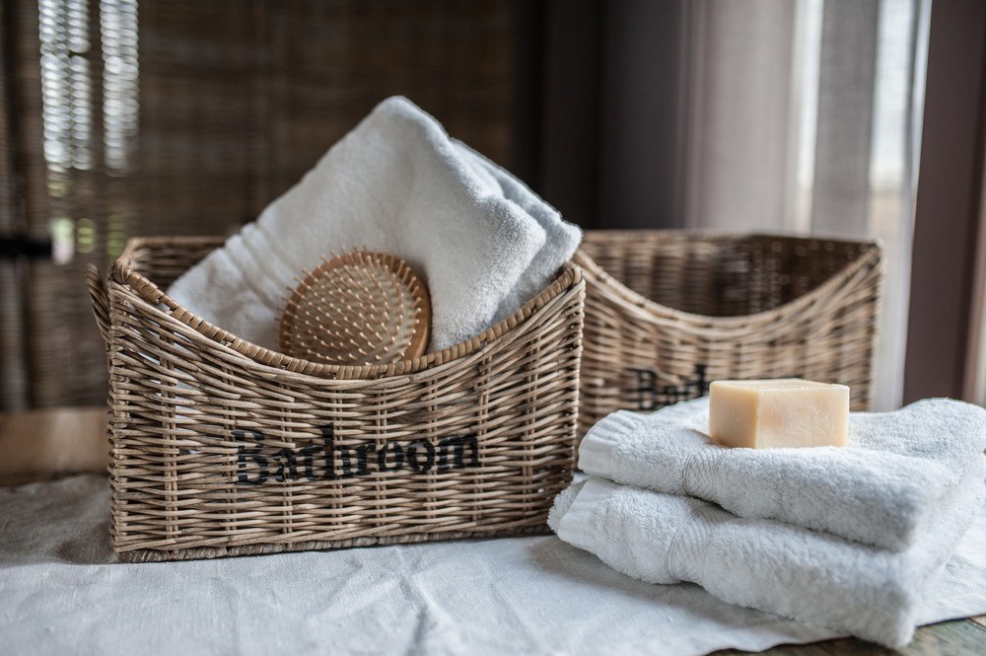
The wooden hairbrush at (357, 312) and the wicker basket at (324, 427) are 8.6 centimetres apart.
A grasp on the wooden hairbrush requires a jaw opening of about 9.0 centimetres.
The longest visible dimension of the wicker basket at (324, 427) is 25.6 centimetres.
